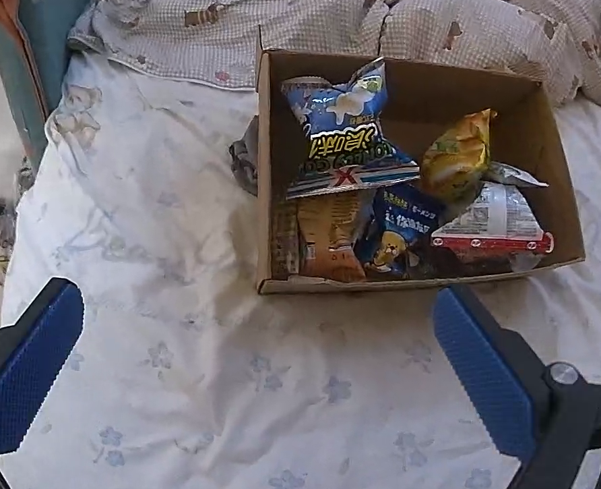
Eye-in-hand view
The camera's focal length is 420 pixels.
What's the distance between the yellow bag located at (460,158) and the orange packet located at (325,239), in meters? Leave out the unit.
0.14
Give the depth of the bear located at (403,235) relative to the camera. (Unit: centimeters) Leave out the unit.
33
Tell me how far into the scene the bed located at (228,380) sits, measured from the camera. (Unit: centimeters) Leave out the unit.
29
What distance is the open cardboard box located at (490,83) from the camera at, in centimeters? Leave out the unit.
35
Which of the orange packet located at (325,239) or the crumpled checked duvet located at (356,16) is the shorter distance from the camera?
orange packet
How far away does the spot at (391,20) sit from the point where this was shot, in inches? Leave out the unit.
21
